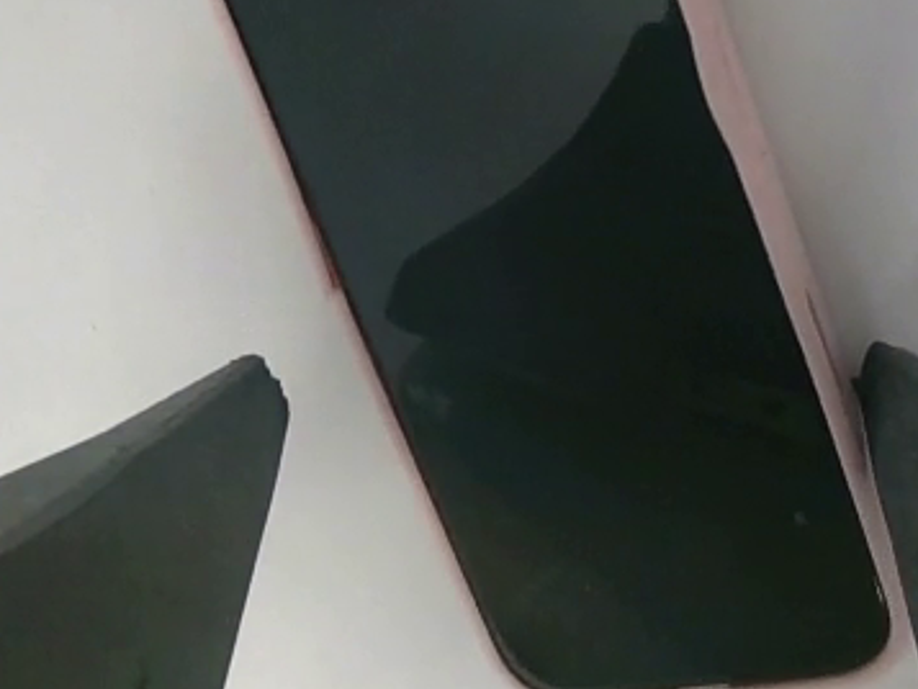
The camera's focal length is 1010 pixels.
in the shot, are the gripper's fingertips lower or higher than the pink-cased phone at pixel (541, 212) Lower.
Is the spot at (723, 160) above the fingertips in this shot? Yes.
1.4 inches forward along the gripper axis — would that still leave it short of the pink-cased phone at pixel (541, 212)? No.
